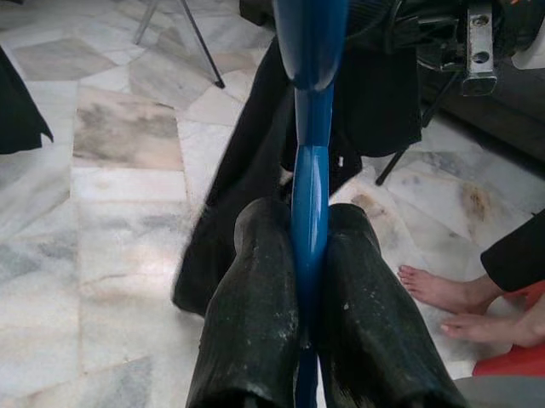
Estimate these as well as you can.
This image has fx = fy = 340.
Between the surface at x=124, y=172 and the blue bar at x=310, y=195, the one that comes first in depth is the blue bar at x=310, y=195.
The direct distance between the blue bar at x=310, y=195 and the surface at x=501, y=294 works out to 92.8 centimeters.
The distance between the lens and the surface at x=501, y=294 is 80.6 centimeters.
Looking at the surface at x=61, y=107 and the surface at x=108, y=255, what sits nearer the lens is the surface at x=108, y=255.
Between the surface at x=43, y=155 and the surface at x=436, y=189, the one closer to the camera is the surface at x=43, y=155.
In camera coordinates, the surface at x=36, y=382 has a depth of 64.0 centimeters.
